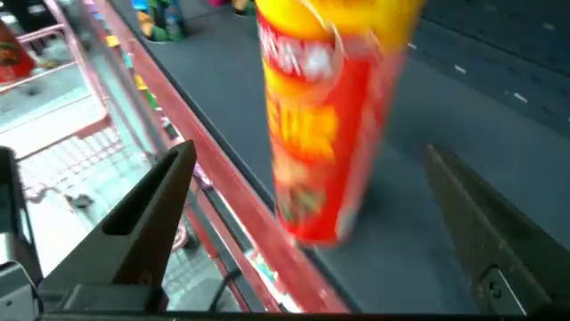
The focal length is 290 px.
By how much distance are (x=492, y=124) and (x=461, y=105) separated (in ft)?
0.125

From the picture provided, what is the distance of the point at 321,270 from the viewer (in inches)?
8.56

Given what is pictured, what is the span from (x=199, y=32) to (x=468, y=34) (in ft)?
1.239

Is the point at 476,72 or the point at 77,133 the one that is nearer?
the point at 476,72

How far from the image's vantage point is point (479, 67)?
34.4 centimetres

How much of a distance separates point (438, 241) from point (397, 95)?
0.187m

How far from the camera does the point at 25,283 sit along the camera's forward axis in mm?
385

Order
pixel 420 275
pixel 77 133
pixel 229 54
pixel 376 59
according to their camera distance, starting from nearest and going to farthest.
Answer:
pixel 376 59 → pixel 420 275 → pixel 229 54 → pixel 77 133

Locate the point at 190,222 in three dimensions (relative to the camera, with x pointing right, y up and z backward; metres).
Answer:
(-0.384, -0.247, -1.183)

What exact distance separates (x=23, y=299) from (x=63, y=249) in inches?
35.60

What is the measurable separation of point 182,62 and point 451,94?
35.4cm

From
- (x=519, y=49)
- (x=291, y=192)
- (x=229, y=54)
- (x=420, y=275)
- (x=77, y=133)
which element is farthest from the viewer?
(x=77, y=133)

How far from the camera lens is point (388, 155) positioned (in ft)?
0.938

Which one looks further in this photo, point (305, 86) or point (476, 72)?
point (476, 72)

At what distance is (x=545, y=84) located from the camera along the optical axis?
30.0cm

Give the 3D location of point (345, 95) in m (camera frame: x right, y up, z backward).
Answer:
(0.024, 0.026, -0.115)

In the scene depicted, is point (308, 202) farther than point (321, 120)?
Yes

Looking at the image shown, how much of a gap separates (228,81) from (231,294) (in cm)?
87.8

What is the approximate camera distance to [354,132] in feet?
0.431

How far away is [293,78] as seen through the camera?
0.113 meters

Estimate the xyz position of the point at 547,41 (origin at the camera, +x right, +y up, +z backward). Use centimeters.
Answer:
(25.6, 11.7, -28.6)

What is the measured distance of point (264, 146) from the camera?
296 millimetres

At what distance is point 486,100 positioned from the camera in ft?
1.125
